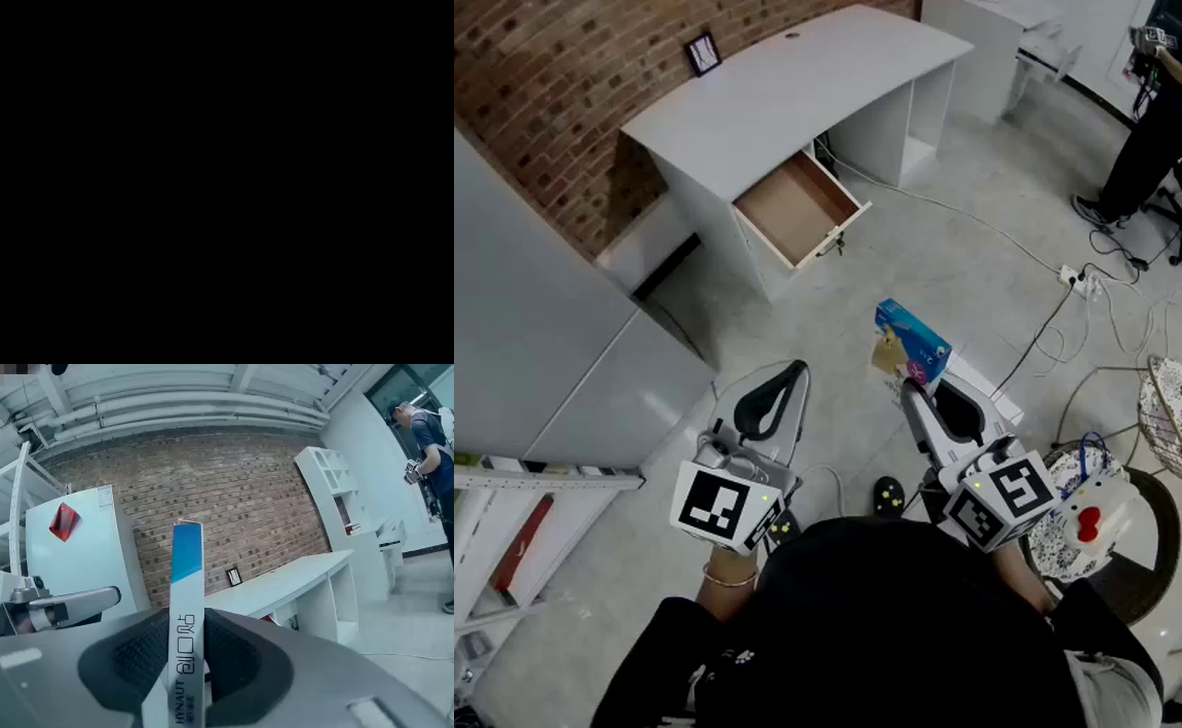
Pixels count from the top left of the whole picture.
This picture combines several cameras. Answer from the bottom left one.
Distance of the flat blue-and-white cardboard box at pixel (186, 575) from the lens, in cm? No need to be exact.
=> About 10 cm from the camera.
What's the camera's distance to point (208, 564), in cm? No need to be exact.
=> Estimated at 134 cm.
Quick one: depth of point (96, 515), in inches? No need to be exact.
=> Its depth is about 21 in.
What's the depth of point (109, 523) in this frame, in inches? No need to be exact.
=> Around 22 in.
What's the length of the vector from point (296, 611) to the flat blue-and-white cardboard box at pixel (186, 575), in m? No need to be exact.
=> Best guess: 1.62 m.
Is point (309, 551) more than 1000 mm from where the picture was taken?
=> Yes
